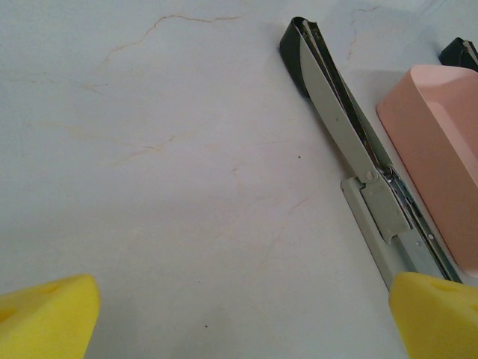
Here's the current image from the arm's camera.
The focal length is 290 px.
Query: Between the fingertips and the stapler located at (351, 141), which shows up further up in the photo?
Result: the stapler located at (351, 141)
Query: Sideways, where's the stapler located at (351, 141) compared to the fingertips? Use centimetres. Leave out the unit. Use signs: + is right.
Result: 7.5
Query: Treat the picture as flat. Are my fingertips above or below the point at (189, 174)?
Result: below
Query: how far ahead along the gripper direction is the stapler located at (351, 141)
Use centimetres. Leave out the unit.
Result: 12.6
